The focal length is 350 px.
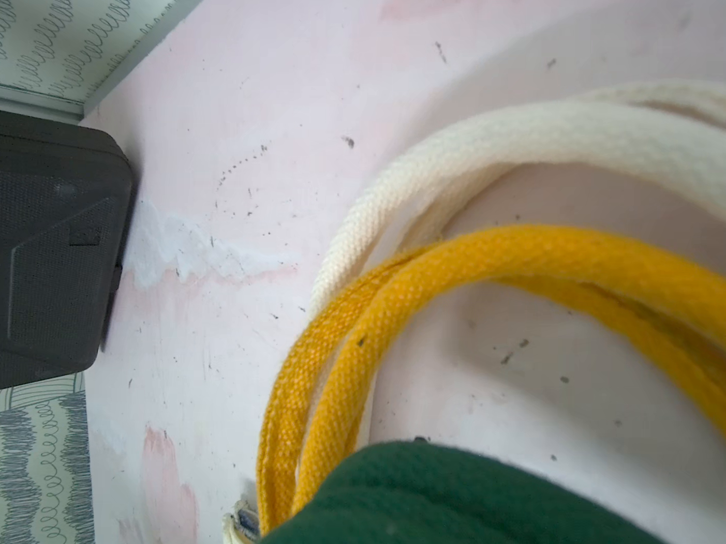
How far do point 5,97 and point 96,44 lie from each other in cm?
17.5

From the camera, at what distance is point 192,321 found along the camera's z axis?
25.5 centimetres

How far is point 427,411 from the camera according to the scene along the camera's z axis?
122 millimetres

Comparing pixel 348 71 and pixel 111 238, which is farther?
pixel 111 238

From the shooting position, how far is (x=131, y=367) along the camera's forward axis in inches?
13.79

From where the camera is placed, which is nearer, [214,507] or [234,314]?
[234,314]

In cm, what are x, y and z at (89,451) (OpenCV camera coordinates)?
(-33.1, 20.5, 47.8)

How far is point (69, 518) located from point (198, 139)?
53.7cm

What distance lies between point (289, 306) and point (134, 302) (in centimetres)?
22.6

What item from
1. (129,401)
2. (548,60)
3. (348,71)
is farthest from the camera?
(129,401)

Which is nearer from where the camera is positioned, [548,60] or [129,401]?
[548,60]

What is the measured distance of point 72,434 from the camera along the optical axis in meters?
0.507

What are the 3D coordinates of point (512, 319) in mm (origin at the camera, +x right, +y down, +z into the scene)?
(45, 13, 99)

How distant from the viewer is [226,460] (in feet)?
0.762

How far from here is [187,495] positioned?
278 millimetres

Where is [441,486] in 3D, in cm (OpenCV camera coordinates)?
(1.3, 3.4, 5.8)

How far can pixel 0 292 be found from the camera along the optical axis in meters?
0.294

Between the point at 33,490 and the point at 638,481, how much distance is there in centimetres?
64.4

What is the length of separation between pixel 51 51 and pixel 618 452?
0.503 m

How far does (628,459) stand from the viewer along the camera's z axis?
0.082 metres

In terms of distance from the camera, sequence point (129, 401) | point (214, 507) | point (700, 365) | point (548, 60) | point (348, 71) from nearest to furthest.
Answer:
point (700, 365) → point (548, 60) → point (348, 71) → point (214, 507) → point (129, 401)

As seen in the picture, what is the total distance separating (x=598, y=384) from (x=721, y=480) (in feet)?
0.096

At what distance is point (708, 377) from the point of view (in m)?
0.067
